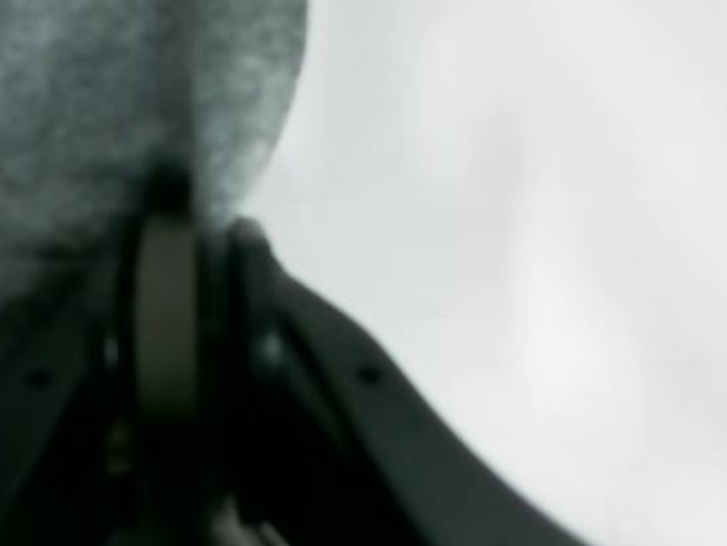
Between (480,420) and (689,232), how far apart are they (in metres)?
0.043

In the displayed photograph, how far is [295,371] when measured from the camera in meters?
0.089

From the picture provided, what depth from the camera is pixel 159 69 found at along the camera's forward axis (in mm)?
103

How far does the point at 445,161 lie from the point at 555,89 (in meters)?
0.020

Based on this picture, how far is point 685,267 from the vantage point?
0.125m

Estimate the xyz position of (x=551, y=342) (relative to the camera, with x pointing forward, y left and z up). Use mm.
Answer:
(120, -28, -11)

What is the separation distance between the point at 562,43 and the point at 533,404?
0.056 meters

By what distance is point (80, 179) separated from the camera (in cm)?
10.1

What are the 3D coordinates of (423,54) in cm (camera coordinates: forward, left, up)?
(11.8, -0.8, 3.3)

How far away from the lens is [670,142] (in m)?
0.125

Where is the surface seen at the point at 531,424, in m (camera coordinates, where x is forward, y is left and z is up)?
(0.119, -0.025, -0.024)

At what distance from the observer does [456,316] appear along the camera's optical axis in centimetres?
11.7

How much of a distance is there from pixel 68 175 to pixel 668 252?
0.092 meters

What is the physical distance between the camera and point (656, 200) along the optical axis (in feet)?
0.408

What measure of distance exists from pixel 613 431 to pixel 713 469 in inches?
0.65

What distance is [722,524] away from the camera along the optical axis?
0.408ft

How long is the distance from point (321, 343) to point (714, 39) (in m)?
0.081

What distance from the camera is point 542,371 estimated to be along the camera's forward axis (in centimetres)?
12.0
